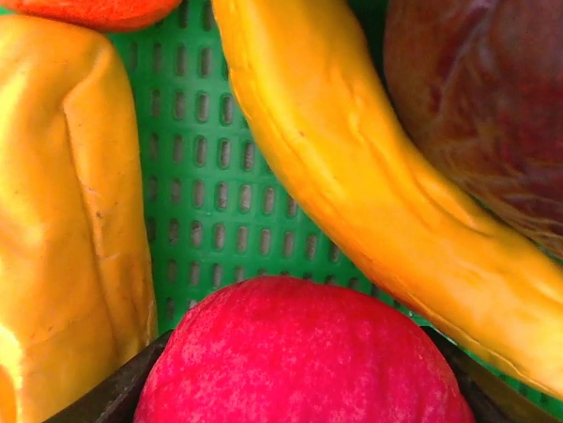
what depth is the green plastic basket located at x=213, y=213 at
Round it. ~11cm
closer to camera: the spot at x=185, y=177 or the spot at x=360, y=352? the spot at x=360, y=352
how far the red toy fruit located at x=302, y=364 from the spot at x=185, y=177
Round it. ~7cm
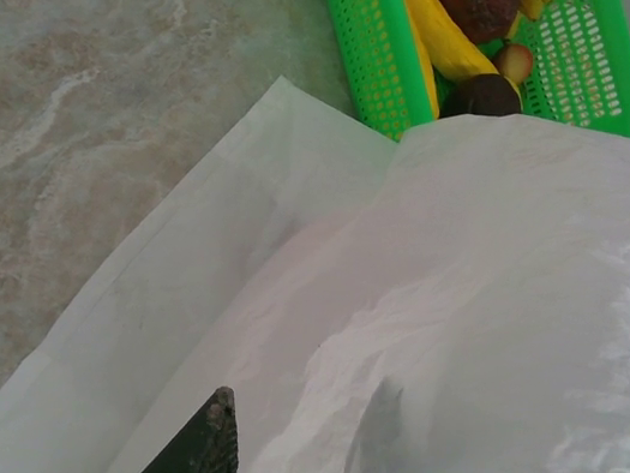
what depth is the spot at x=155, y=429 at
Round it. ~25cm
closer to camera: the spot at x=222, y=120 or the spot at x=142, y=370? the spot at x=142, y=370
how far the spot at x=190, y=300 from the spot at x=155, y=429
Round it. ~7cm
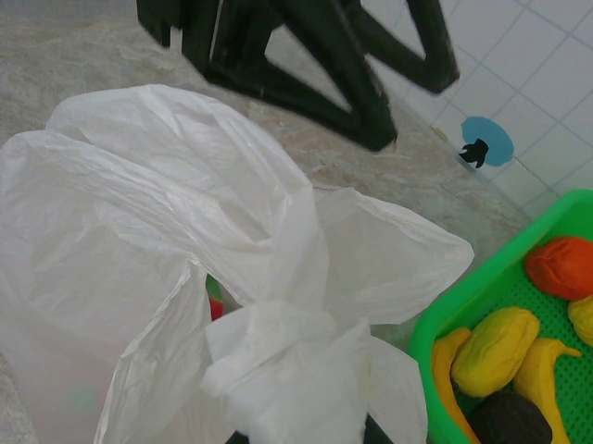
what depth is the spot at x=147, y=66 at
Round it. ~50cm
closer to camera: the spot at x=508, y=43 or the spot at x=206, y=31? the spot at x=206, y=31
how far the spot at x=147, y=66 from the spot at x=508, y=43
Round it. ~49cm
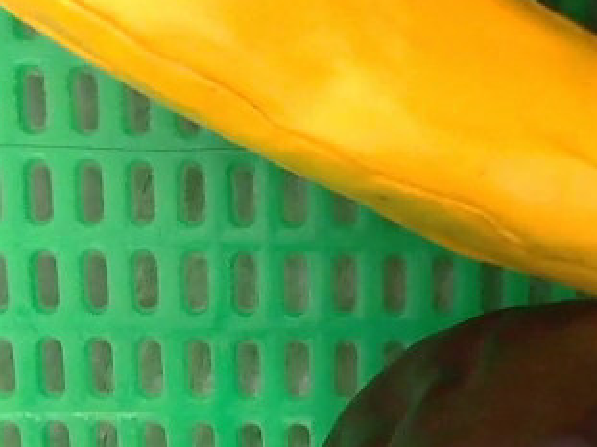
what depth is the yellow banana located at x=384, y=102 at
Round it. ~9cm
closer to camera: the spot at x=536, y=141 or the spot at x=308, y=225? the spot at x=536, y=141
how far the yellow banana located at x=384, y=102 from the spot at x=536, y=141
Round it. ~2cm
